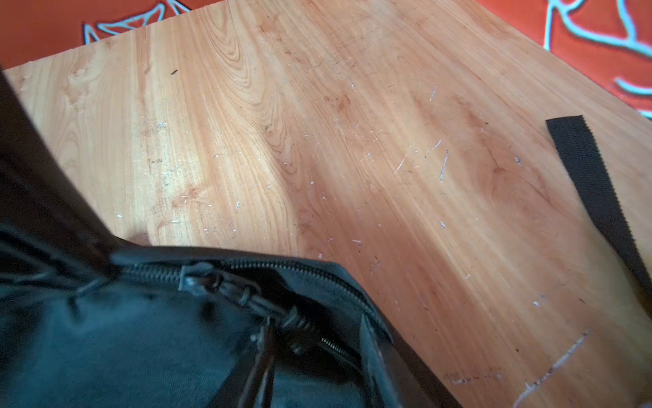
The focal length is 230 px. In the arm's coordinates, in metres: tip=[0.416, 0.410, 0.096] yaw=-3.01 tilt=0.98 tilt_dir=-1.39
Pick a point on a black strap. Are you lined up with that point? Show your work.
Black strap: at (574, 139)
Going straight down, the gripper lands at: (325, 331)
Offset right in the image ~ 0.229 m
Offset up in the image ~ 0.140 m
Image right, in the arm's axes = (cos(yaw), sin(yaw)) = (cos(-3.01), sin(-3.01)) = (-0.991, -0.131)
Image up, in the arm's axes = (-sin(yaw), cos(yaw)) = (0.131, -0.991)
Move = offset right * image right + offset up * image up = 0.229 * (-0.991, -0.131) + 0.140 * (0.131, -0.991) = (-0.209, -0.169) m
Target = tip + move = (0.416, 0.410) + (-0.209, -0.169) = (0.207, 0.241) m
Length of the move = sqrt((-0.209)**2 + (-0.169)**2) = 0.269 m
Lined up (within 0.02 m)? 0.269 >= 0.02, so no
